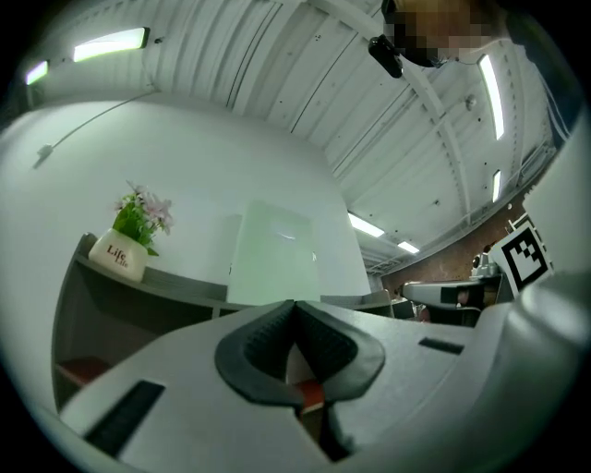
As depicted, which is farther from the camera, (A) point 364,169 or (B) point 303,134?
(A) point 364,169

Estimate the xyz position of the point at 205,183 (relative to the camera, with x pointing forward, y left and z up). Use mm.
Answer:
(474, 355, 203)

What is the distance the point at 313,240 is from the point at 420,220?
12.761ft

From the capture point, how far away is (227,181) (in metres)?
0.538

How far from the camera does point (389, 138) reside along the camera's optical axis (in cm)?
140.0

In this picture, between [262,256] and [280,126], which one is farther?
[280,126]

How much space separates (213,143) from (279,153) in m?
0.452

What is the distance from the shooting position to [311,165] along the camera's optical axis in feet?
3.560

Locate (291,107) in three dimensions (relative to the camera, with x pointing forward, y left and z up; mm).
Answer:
(1176, 48, 1355)

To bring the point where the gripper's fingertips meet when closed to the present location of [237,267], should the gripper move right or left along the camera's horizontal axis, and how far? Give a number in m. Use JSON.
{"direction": "left", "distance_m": 0.140}

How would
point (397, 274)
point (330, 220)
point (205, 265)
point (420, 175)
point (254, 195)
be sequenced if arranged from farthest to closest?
1. point (397, 274)
2. point (420, 175)
3. point (330, 220)
4. point (254, 195)
5. point (205, 265)

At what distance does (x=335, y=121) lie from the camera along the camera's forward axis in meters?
1.305

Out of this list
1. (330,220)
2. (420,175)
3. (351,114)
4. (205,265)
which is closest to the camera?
(205,265)

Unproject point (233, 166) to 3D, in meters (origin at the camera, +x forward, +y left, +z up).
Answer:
(0.603, 0.304, 0.331)

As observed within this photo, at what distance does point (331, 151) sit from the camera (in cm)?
161.8

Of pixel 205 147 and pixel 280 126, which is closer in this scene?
pixel 205 147

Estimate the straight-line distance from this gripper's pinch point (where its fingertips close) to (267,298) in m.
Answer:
0.217

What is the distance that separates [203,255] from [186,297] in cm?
18.1

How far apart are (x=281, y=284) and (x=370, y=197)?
2.527 metres

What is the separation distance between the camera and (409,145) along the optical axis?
4.681 feet

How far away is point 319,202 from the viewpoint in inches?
31.66

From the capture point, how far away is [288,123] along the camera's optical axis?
1320 mm

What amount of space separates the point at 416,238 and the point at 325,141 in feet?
13.857

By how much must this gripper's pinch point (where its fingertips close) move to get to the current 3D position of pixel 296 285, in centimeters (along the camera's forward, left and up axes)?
(24.4, 0.5, -7.9)

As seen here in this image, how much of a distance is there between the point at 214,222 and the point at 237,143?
2.057 ft

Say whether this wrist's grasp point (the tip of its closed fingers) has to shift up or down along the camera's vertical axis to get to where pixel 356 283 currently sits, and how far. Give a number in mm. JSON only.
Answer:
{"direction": "down", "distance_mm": 172}

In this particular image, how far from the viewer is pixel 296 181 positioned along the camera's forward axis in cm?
81.3
